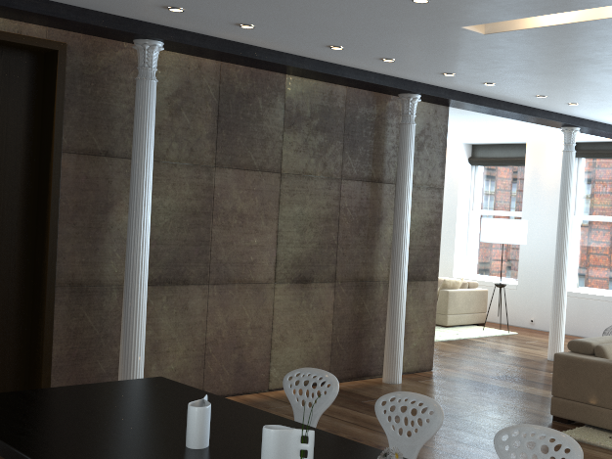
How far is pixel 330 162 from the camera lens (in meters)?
8.32

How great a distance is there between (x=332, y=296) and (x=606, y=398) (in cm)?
275

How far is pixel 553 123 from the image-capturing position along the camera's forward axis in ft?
33.7

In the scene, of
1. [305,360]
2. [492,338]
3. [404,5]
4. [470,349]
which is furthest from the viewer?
[492,338]

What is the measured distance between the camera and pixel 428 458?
19.8 feet

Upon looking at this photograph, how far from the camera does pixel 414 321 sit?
9220 millimetres

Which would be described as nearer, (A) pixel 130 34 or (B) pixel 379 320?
(A) pixel 130 34

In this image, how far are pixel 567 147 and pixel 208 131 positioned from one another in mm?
5124

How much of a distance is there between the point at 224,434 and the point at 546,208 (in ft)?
35.2

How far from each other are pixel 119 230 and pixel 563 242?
232 inches

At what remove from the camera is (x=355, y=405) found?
7.58 meters

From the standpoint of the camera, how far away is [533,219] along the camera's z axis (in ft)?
44.9

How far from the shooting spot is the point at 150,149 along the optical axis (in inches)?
264

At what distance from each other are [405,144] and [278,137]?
1.43m

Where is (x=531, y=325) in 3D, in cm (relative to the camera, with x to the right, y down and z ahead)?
(360, 153, 1364)

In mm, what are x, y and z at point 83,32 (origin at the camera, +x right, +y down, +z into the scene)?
(-1639, -1452, 6538)

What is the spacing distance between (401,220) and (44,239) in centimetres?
353

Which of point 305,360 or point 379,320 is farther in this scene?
point 379,320

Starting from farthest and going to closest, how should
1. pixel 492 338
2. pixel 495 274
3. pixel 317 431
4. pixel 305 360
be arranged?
pixel 495 274 > pixel 492 338 > pixel 305 360 > pixel 317 431

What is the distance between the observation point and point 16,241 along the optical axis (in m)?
6.63

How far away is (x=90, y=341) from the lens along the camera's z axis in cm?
680

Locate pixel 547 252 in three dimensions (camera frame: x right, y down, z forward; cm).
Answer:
(381, 35, 1344)

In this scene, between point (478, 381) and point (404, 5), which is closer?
point (404, 5)
